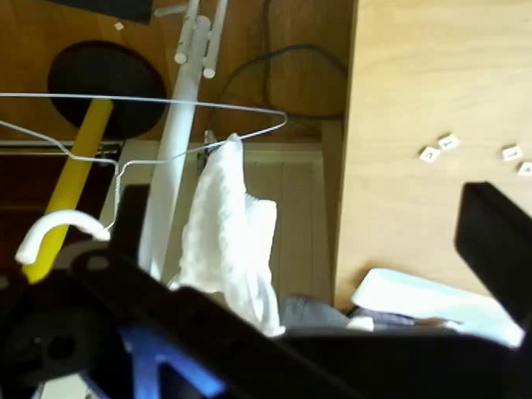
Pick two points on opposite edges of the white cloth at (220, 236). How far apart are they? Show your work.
Physical span ≈ 10.3 cm
Opposite edges: (182, 239), (273, 233)
Span in pixels = sqrt((273 - 182)^2 + (239 - 233)^2) = 91 px
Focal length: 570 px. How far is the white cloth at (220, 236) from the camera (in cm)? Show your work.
Distance = focal length * physical span / span in pixels = 570 * 10.3 / 91 = 64.5 cm
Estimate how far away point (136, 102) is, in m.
1.660
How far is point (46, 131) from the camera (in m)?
1.824
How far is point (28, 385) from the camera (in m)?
0.111
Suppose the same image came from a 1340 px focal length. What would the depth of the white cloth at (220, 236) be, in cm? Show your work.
Distance = focal length * physical span / span in pixels = 1340 * 10.3 / 91 = 151.7 cm
